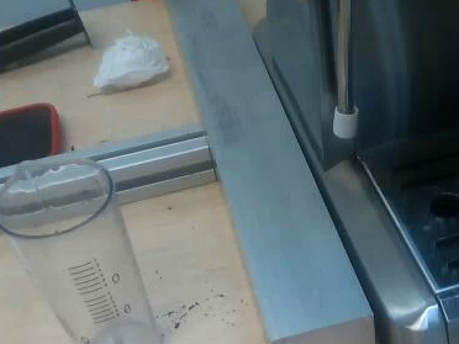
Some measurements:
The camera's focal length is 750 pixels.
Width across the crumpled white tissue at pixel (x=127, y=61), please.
5.4 cm.
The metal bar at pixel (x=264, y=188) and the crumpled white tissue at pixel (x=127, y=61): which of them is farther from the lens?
The crumpled white tissue.
